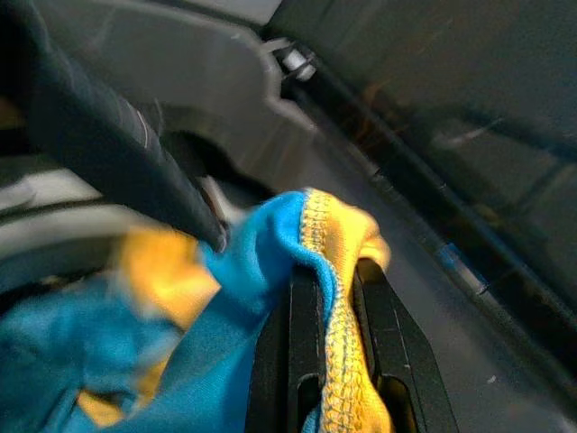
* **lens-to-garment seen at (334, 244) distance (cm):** 9
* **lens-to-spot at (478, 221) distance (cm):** 21
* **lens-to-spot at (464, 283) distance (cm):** 20
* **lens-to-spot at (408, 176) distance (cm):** 23
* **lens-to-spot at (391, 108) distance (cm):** 25
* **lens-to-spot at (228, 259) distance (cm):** 11
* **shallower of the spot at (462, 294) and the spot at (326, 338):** spot at (326, 338)
